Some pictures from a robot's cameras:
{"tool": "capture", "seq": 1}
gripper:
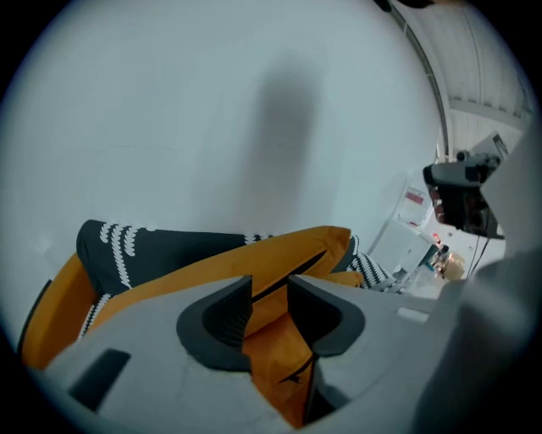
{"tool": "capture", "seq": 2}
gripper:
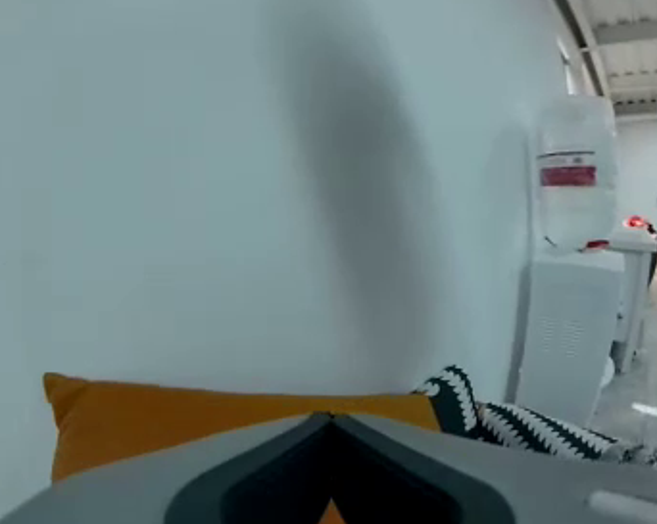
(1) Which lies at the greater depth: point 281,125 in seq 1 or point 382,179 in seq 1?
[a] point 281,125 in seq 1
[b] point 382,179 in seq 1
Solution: b
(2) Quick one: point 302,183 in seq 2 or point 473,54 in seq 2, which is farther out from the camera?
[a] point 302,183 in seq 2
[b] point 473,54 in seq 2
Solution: b
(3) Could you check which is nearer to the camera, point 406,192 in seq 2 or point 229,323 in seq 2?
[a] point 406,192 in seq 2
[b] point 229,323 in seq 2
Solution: b
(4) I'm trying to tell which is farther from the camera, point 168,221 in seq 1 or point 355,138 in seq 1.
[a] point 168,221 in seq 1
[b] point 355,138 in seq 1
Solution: b
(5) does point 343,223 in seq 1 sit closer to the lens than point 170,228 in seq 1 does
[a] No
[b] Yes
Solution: a
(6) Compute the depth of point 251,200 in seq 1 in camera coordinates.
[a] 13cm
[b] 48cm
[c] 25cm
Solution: b
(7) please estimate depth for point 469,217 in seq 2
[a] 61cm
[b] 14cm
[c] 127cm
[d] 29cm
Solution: a
